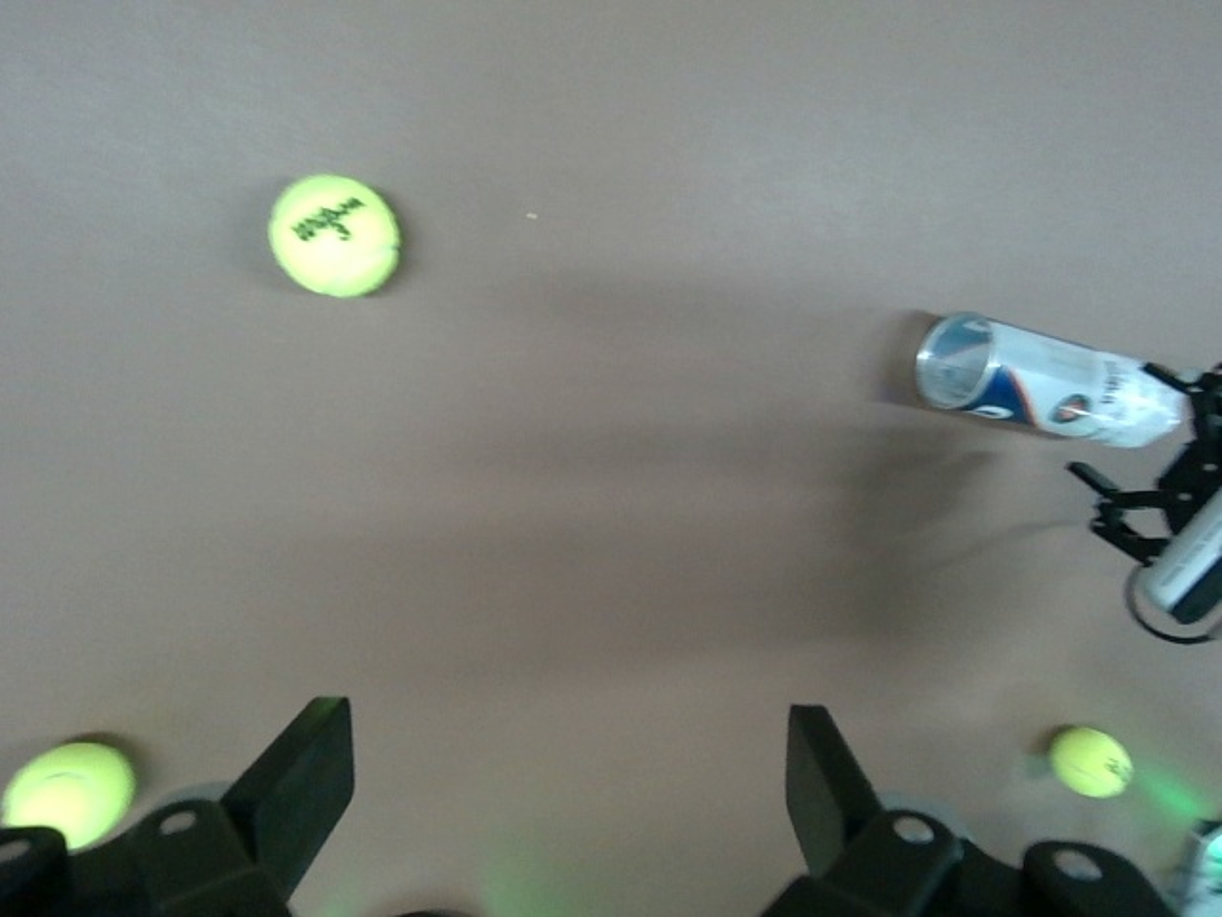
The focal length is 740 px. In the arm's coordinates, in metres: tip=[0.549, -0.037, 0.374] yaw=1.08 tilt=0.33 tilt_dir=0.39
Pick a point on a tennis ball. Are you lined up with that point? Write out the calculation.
Tennis ball: pixel (333, 234)
Where the gripper would land: (462, 405)
Error right in the image ~ -0.065 m
Error up in the image ~ 0.114 m
Image right, in the arm's axes = (cos(yaw), sin(yaw)) = (cos(1.08), sin(1.08)) = (0.471, 0.882)
Image up, in the arm's axes = (-sin(yaw), cos(yaw)) = (-0.882, 0.471)
Move = error right * image right + error up * image up = -0.065 * (0.471, 0.882) + 0.114 * (-0.882, 0.471) = (-0.131, -0.004) m
Target = tip + move = (0.549, -0.037) + (-0.131, -0.004) = (0.418, -0.041) m
Length of the move = sqrt((-0.131)**2 + (-0.004)**2) = 0.131 m
Lined up (within 0.02 m)? 0.131 >= 0.02, so no
